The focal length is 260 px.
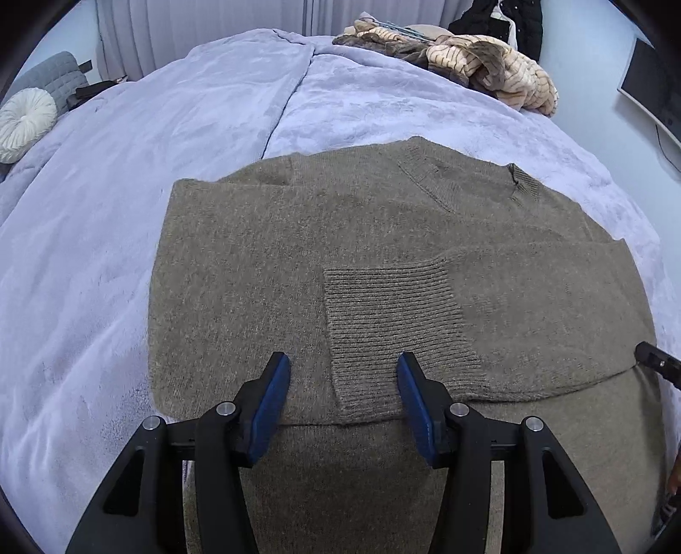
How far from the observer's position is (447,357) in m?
0.119

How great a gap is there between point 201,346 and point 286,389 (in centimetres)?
4.5

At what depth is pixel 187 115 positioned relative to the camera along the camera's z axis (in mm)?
237

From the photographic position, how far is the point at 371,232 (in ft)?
0.496

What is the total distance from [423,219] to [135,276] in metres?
0.199

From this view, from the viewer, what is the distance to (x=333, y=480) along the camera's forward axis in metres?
0.094

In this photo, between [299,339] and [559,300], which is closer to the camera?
[299,339]

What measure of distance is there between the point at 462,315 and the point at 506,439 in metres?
0.078

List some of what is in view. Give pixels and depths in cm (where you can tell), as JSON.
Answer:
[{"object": "dark screen", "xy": [651, 85]}, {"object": "brown-grey knit sweater", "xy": [264, 256], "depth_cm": 13.4}, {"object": "lilac blanket", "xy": [107, 256]}]

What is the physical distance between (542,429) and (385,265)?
0.110m

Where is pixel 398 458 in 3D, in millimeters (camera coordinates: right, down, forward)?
(25, 75, 99)

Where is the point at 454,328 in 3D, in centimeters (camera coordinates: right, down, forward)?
(5.8, 1.9, 12.8)

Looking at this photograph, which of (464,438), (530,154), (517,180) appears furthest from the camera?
(530,154)

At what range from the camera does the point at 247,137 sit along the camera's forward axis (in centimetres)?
21.6

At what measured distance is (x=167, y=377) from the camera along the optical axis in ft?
0.318

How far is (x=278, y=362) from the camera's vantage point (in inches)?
4.04

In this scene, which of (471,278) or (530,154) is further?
(530,154)

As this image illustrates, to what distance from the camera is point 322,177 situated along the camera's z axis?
17.1cm
